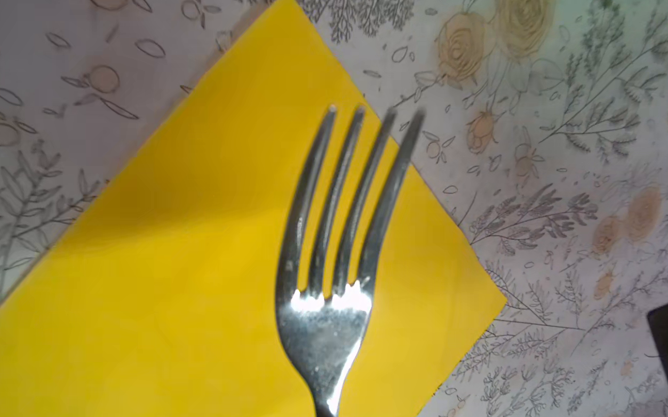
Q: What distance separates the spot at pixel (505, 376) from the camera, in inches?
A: 9.5in or so.
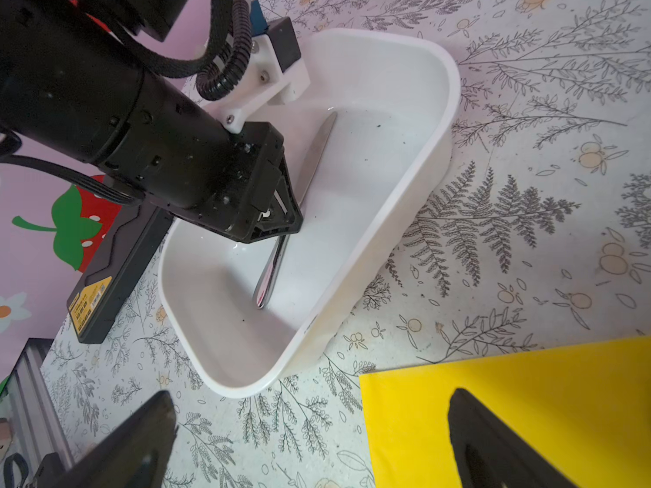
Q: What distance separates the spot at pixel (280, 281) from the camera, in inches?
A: 10.2in or so.
